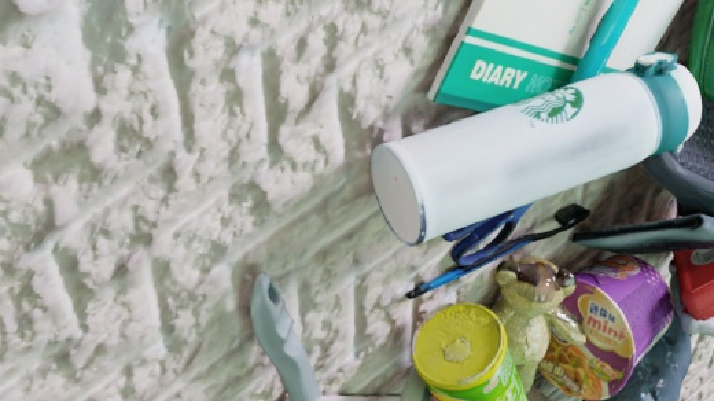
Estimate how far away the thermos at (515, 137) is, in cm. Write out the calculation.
Opposite edges: (378, 204), (701, 96)
Physical size across the view ≈ 22.1 cm
Size in the image = √((701 - 378)² + (204 - 96)²) = 341 px
Focal length ≈ 1260 px
Distance = focal length · physical size / size in the image = 1260 · 22.1 / 341 = 81.7 cm
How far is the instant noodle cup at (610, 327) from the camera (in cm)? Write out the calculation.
Opposite edges: (650, 263), (556, 388)
Physical size across the view ≈ 13.4 cm
Size in the image = √((650 - 556)² + (388 - 263)²) = 156 px
Distance = focal length · physical size / size in the image = 1260 · 13.4 / 156 = 108.2 cm
